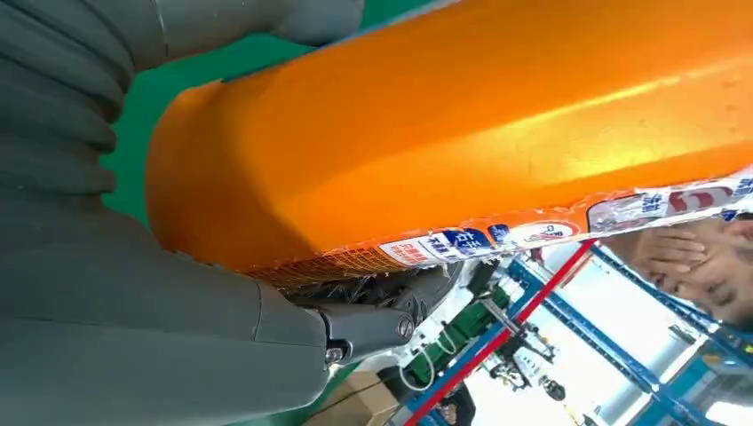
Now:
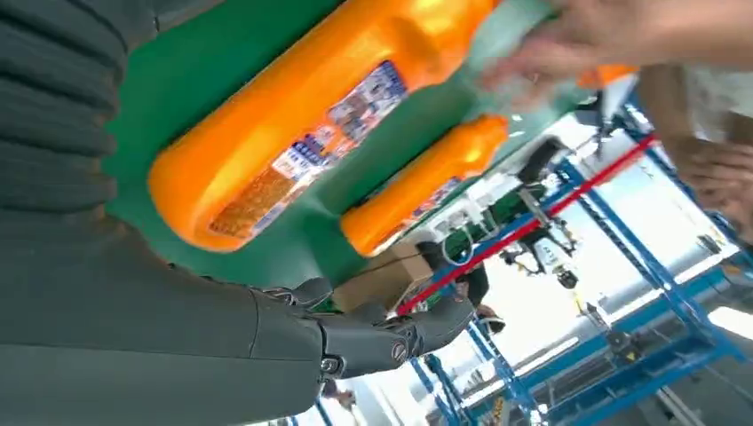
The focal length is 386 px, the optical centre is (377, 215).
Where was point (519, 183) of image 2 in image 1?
[471, 295]
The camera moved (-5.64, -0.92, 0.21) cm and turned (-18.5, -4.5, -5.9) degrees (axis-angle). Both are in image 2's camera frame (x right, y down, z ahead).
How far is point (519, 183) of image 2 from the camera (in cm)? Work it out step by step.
Match in image 1: (471, 295)
Lens distortion: small
Corrected for the turn = (471, 295) rotated by (18.5, 4.5, 5.9) degrees = (500, 180)
Parallax in x = 500 - 519 = -19 px
Pixels from centre = 500 - 377 = 123 px
Depth = (focal length · move right - pixels from centre · move ahead) / parallax = (386 · (-5.64) - 123 · 0.21) / (-19) = (-2177.04 - 25.83) / (-19) = -2202.87 / (-19) = 115.9 cm
